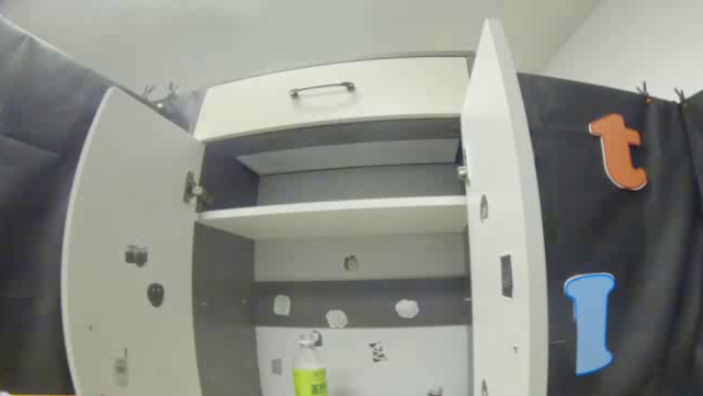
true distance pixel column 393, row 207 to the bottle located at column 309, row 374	36.1 centimetres
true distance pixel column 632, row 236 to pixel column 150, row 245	109.6 centimetres
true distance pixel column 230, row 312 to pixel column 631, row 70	188.6 centimetres
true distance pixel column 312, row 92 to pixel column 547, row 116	68.7 centimetres
